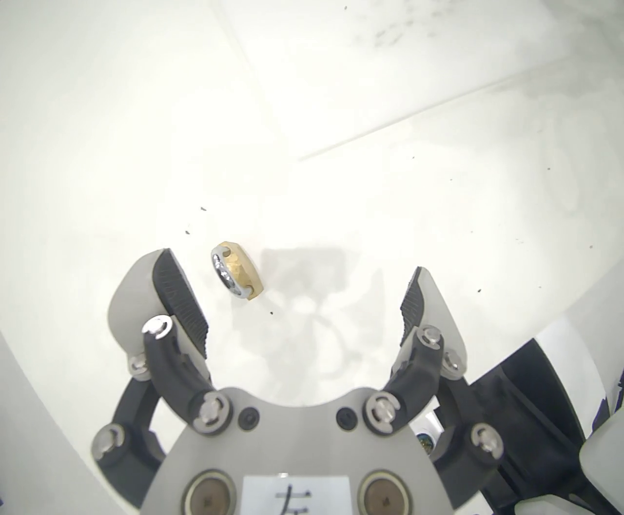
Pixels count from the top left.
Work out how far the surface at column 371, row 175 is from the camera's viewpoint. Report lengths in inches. 7.6
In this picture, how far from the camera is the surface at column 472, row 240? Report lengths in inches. 7.8
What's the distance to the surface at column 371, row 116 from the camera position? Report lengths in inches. 7.5
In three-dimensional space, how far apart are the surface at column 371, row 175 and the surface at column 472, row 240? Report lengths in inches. 4.2
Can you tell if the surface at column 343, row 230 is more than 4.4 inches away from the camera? yes
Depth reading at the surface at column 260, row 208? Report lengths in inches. 7.5
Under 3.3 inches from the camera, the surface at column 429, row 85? no
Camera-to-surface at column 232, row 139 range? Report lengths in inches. 7.4
